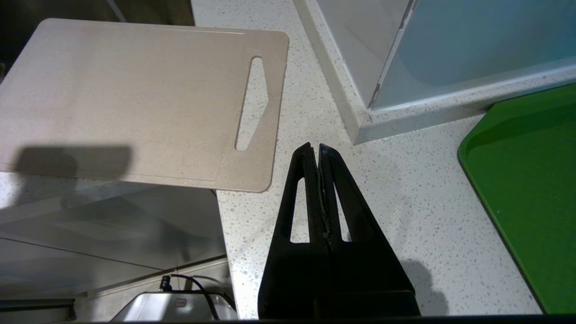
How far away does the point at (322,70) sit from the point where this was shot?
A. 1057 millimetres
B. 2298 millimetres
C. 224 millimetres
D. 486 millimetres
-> D. 486 millimetres
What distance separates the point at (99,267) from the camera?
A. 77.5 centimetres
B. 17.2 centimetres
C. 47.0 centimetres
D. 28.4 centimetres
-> A. 77.5 centimetres
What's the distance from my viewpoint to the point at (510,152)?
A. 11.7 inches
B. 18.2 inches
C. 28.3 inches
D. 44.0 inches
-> B. 18.2 inches
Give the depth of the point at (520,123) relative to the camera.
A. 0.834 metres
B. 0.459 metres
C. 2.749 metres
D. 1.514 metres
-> B. 0.459 metres
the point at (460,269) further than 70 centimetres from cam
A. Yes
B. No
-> B. No
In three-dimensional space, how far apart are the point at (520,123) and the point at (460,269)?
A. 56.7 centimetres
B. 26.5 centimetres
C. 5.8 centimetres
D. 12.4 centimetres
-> B. 26.5 centimetres
